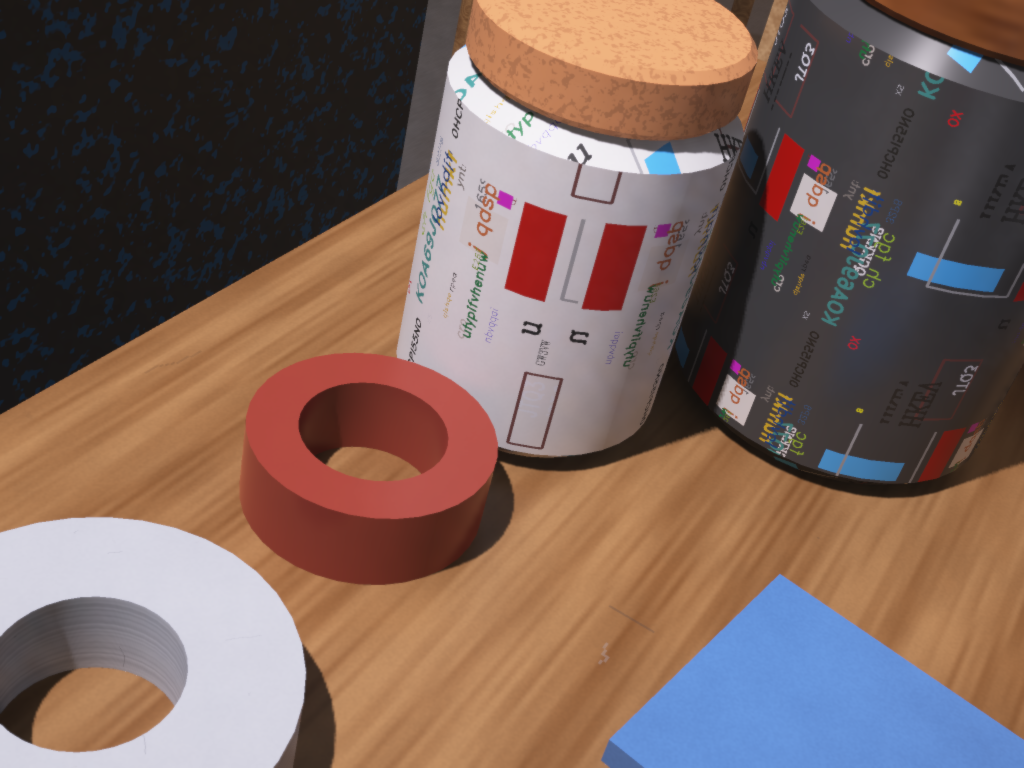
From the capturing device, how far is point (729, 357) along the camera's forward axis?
0.32 m

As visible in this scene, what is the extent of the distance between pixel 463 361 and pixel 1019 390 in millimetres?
181

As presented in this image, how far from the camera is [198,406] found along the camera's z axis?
0.29 m

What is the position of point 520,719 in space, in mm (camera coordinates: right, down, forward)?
(2, 64, 243)

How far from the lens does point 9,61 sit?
0.42 metres

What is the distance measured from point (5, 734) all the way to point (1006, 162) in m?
0.21

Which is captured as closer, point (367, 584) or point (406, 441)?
point (367, 584)

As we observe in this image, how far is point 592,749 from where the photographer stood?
241 millimetres

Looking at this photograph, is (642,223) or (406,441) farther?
(406,441)

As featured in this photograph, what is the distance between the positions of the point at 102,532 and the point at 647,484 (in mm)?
129

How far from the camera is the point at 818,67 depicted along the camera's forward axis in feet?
0.90

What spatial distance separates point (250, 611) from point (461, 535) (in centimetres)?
5.6

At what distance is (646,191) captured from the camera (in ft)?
0.84

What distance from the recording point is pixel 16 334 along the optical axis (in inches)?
18.92

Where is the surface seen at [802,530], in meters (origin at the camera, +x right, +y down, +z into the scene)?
(0.069, 0.035, 0.303)

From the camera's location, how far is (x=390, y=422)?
0.952ft

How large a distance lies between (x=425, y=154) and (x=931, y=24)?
1.62 meters

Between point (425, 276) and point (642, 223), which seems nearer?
point (642, 223)

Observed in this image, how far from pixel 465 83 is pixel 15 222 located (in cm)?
25.1

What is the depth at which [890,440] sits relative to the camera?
0.31 metres

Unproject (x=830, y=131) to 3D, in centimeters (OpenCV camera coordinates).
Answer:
(6.8, -5.4, 27.4)
